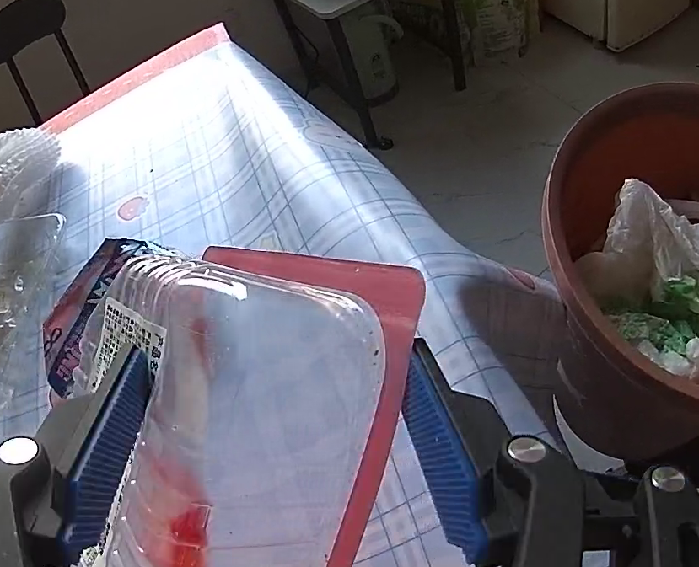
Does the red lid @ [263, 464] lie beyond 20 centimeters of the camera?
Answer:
No.
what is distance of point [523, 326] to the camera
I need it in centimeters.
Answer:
26.9
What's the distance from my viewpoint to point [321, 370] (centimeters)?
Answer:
11.6
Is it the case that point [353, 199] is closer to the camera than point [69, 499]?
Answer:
No.
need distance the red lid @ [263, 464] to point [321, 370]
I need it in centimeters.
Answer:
2.5
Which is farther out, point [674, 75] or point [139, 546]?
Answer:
point [674, 75]
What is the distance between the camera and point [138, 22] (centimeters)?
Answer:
118.5
